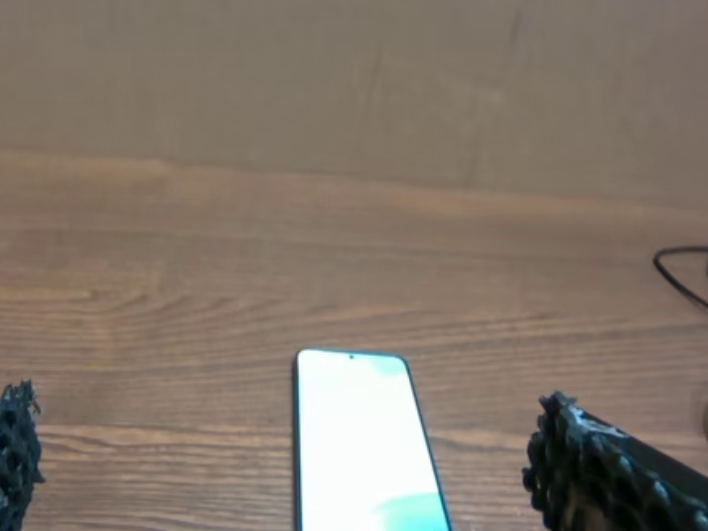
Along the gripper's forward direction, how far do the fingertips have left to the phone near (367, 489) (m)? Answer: 0.115 metres
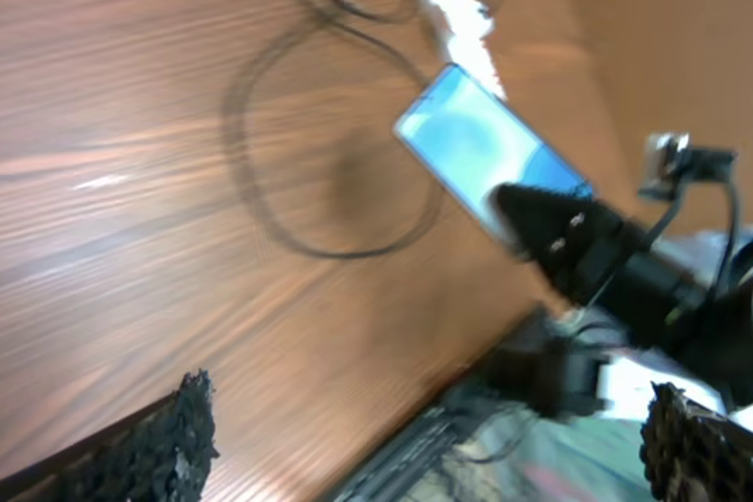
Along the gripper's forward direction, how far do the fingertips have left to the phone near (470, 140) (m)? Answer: 0.288 metres
